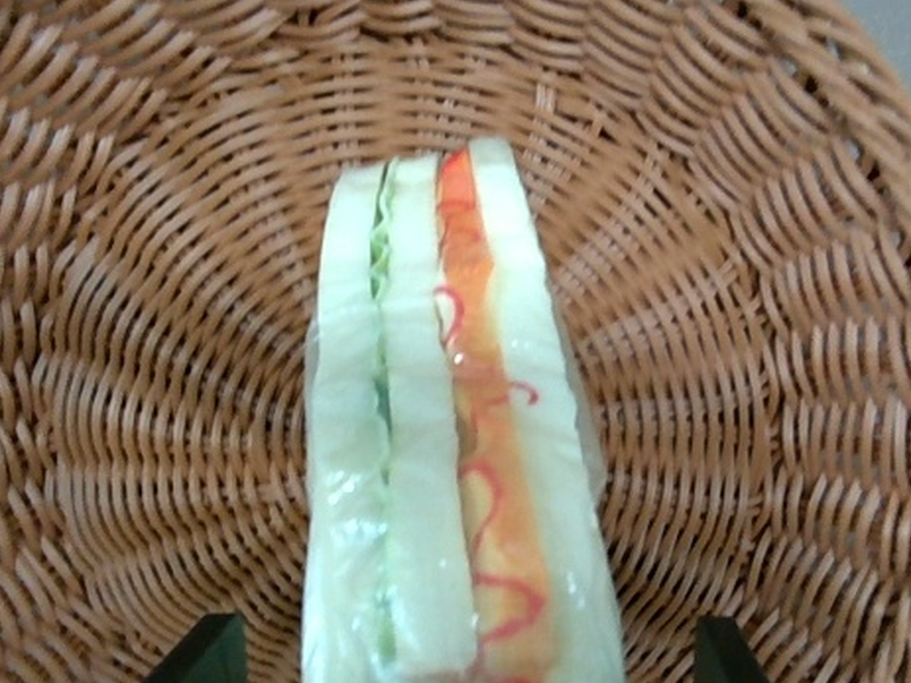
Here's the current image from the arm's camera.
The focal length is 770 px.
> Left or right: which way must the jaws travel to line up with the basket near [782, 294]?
Hmm, right.
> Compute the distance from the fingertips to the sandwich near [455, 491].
That's about 47 millimeters.
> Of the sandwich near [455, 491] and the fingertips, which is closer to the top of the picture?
The sandwich near [455, 491] is nearer the top of the picture than the fingertips.
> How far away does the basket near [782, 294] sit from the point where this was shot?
It's roughly 214 millimeters from the lens.
